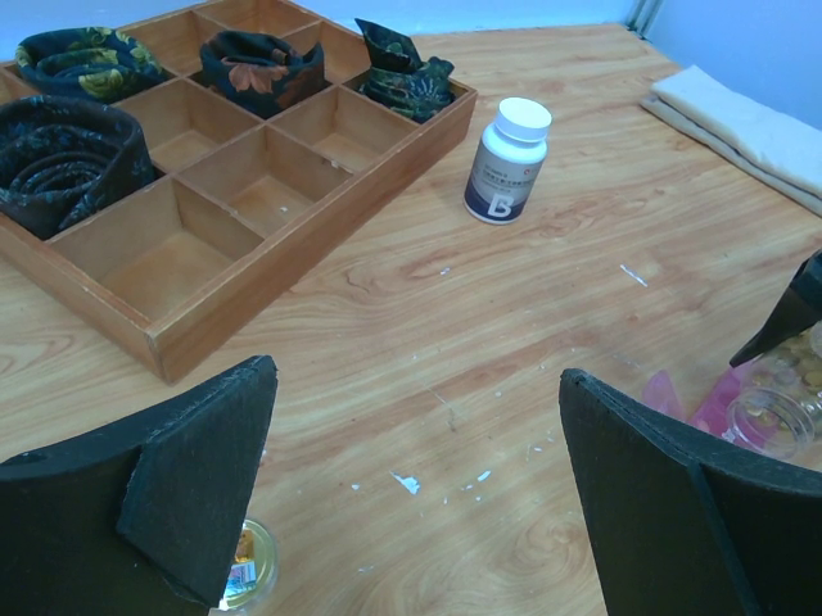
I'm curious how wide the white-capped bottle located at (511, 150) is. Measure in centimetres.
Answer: 4.8 centimetres.
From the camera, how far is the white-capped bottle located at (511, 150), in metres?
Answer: 0.359 metres.
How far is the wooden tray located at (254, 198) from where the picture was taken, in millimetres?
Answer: 374 millimetres.
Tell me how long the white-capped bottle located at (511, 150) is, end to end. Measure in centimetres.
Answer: 9.4 centimetres.
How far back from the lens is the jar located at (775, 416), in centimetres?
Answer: 26.0 centimetres.
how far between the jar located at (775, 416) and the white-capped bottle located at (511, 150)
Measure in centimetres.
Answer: 23.1 centimetres.
